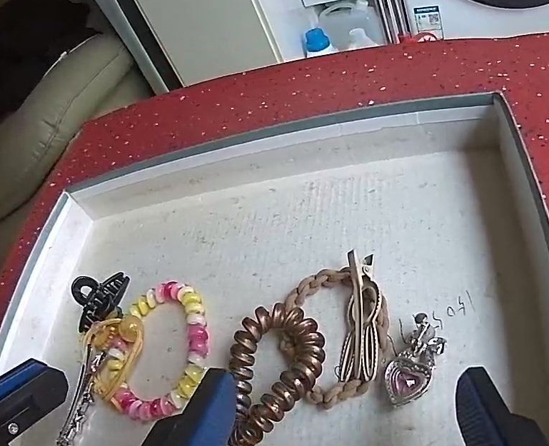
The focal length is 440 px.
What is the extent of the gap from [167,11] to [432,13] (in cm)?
64.3

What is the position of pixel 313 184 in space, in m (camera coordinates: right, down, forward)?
(0.021, -0.021, 0.241)

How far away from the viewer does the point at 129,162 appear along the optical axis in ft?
1.171

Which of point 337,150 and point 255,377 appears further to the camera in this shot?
point 337,150

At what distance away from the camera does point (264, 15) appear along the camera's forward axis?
84.5 cm

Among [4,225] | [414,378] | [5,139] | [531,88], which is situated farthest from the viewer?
[4,225]

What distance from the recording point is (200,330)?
195mm

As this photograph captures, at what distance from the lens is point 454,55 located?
283mm

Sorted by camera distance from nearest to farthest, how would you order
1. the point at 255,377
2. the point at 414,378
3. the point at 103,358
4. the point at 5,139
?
1. the point at 414,378
2. the point at 255,377
3. the point at 103,358
4. the point at 5,139

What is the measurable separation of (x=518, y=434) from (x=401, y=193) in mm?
152

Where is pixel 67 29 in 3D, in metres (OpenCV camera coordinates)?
(-0.583, -0.534, 1.029)

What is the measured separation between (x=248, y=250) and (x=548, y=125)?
18.0 centimetres

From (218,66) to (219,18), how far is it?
0.126 m

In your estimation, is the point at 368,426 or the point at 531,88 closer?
the point at 368,426

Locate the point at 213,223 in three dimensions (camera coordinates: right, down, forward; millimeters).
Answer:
(-35, 0, 253)

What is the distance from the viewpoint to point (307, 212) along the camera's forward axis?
229mm

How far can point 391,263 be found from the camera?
0.188 meters

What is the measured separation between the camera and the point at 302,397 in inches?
6.45

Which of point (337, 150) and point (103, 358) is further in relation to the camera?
point (337, 150)

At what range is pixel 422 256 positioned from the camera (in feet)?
0.604

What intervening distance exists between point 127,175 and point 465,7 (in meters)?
1.014

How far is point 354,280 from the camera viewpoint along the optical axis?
0.575 feet

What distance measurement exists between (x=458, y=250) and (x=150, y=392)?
157 mm
